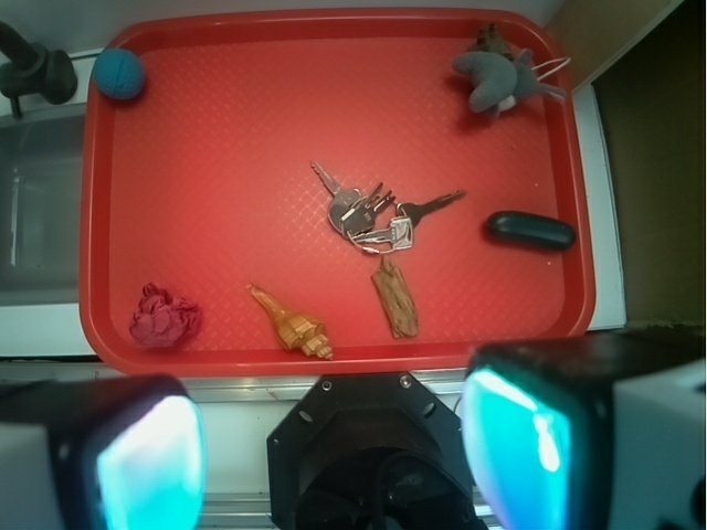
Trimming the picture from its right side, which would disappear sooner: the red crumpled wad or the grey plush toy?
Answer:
the grey plush toy
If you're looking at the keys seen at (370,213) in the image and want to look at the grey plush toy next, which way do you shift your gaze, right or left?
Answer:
right
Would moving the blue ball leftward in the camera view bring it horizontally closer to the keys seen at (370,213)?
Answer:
no
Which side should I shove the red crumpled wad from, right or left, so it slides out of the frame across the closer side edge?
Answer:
right
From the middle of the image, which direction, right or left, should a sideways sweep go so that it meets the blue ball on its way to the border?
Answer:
left
